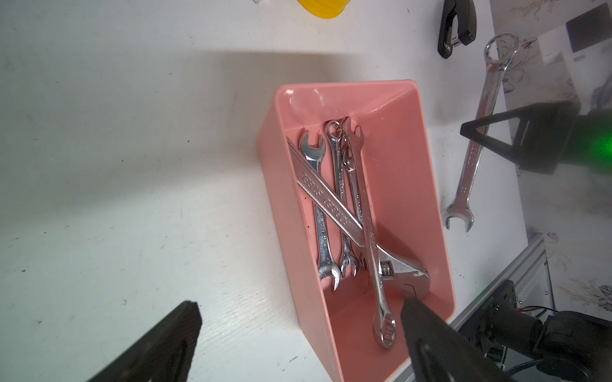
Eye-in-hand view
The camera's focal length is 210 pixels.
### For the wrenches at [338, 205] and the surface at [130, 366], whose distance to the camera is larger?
the wrenches at [338, 205]

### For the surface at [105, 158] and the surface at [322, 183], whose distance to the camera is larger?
the surface at [322, 183]

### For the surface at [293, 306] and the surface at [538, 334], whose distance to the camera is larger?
the surface at [538, 334]

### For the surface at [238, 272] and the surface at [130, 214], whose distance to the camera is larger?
the surface at [238, 272]

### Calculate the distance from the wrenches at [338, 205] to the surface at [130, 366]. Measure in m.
0.197 metres

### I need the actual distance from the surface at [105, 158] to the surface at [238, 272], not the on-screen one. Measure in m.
0.141 metres

